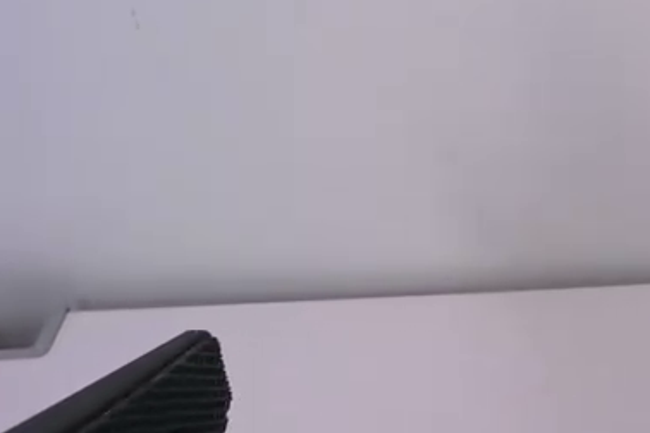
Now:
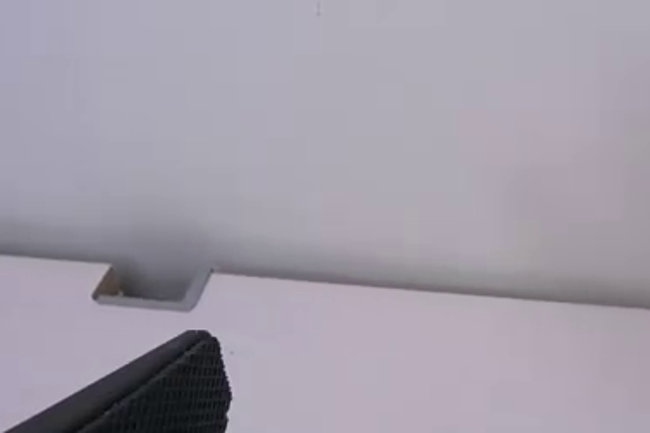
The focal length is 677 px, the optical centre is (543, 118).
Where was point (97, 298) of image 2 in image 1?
out of view
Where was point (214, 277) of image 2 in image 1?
[70, 317]
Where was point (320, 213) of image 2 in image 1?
[180, 235]
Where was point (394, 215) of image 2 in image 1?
[260, 227]
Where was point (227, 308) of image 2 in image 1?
[90, 347]
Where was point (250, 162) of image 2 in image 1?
[91, 189]
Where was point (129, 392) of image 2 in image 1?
on the gripper
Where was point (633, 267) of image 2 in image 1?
[517, 250]
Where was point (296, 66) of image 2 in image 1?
[122, 82]
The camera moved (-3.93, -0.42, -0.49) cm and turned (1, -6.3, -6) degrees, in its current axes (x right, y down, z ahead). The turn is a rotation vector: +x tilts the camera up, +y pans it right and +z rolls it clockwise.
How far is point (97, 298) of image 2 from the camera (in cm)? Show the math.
In image 1: out of view, so can't triangulate
Depth by eye ≈ 43.0 cm
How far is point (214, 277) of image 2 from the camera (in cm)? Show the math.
In image 1: (70, 317)
Lens distortion: too large to triangulate
Depth by eye ≈ 45.4 cm
